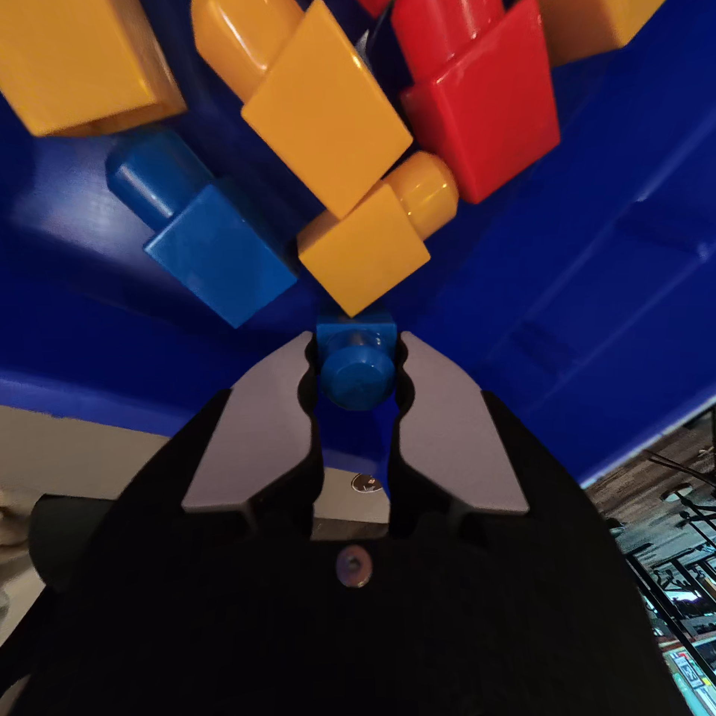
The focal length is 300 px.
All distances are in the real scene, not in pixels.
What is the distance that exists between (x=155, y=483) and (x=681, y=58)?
0.191 metres

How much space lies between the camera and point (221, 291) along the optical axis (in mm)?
104

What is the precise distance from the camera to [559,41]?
0.095 m

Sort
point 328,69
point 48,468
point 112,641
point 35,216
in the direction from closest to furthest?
point 112,641 → point 328,69 → point 35,216 → point 48,468

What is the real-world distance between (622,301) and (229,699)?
125 mm

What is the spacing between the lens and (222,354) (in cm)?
14.7

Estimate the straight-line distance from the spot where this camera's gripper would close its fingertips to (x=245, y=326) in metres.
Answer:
0.056

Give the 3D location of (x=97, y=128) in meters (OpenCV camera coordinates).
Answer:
(-0.074, -0.065, 0.085)

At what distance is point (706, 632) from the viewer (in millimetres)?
2611

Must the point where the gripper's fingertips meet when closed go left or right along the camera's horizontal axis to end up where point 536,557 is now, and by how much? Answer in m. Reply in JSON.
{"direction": "right", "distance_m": 0.033}

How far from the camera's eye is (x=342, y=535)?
1.422 meters

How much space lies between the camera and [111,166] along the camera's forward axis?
0.291ft

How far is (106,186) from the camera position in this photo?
0.352 feet

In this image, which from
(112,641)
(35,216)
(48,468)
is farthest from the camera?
(48,468)

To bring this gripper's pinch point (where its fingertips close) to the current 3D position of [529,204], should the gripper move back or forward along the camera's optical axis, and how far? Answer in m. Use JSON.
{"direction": "back", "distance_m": 0.018}

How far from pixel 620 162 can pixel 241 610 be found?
0.518 feet

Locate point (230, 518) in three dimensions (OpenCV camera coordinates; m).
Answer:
(-0.025, 0.032, 0.060)

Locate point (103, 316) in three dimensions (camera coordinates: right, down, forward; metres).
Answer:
(-0.105, -0.017, 0.124)

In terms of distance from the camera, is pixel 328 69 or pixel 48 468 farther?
pixel 48 468

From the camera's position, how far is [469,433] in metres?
0.078

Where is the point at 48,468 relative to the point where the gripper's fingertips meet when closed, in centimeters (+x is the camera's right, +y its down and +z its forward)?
(-18.5, 7.6, 3.7)

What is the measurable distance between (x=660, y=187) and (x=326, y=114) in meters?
0.101

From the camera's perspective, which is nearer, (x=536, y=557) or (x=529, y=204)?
(x=536, y=557)

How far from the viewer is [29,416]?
157 mm

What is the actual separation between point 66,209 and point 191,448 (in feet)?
0.350

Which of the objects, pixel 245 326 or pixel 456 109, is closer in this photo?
pixel 456 109

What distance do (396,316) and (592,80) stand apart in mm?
117
